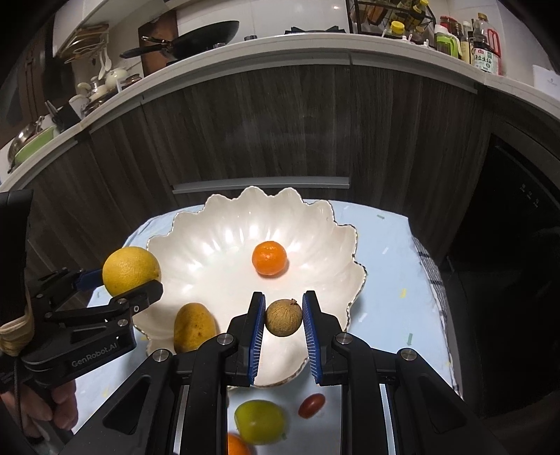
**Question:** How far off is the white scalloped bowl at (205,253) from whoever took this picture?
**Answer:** around 31.8 centimeters

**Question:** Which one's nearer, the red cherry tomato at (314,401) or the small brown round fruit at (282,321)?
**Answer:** the small brown round fruit

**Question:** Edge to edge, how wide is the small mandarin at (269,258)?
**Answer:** around 4.5 centimeters

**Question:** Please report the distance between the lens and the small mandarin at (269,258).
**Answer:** around 26.7 centimeters

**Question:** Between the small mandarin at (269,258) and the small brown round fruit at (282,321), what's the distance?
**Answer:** around 16.1 centimeters

